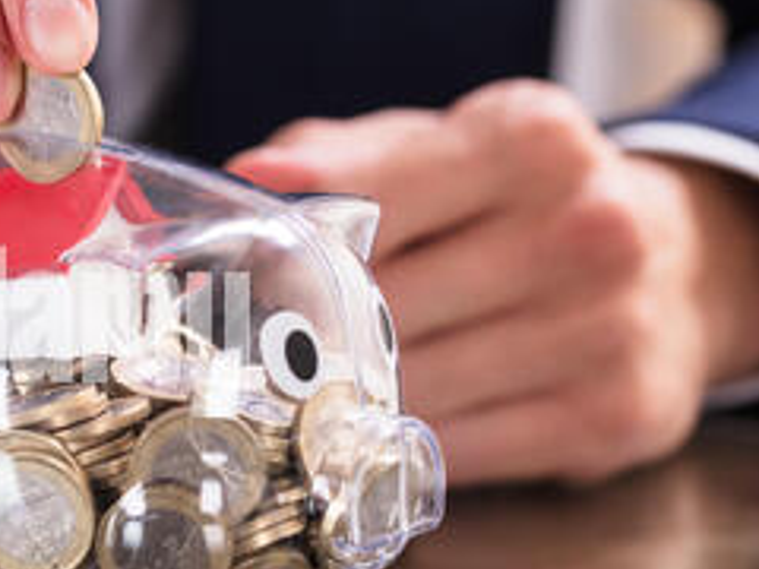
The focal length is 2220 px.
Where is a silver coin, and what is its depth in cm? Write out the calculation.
Location: (55, 128)
Edges: (23, 175), (83, 74)
Size in the image = √((83 - 23)² + (175 - 74)²) = 117 px
Real size ≈ 2.1 cm
Distance from the camera = focal length × real size / size in the image = 2220 × 2.1 / 117 = 39.8 cm
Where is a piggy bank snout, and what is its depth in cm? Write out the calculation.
Location: (384, 491)
Edges: (358, 567), (409, 418)
Size in the image = √((409 - 358)² + (567 - 418)²) = 157 px
Real size ≈ 2.7 cm
Distance from the camera = focal length × real size / size in the image = 2220 × 2.7 / 157 = 38.2 cm
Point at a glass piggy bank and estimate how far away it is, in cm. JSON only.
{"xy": [93, 422], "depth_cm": 37.1}
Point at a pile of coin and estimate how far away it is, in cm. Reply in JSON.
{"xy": [67, 472], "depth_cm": 37.1}
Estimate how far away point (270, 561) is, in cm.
38.0
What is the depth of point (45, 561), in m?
0.372
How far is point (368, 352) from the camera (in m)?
0.401
